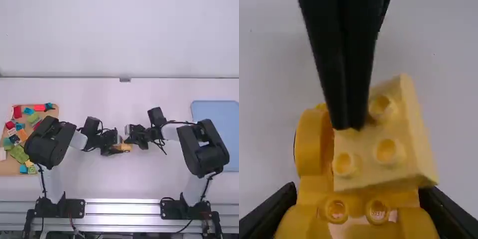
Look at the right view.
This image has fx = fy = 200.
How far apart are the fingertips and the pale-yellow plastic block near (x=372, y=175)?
0.035 m.
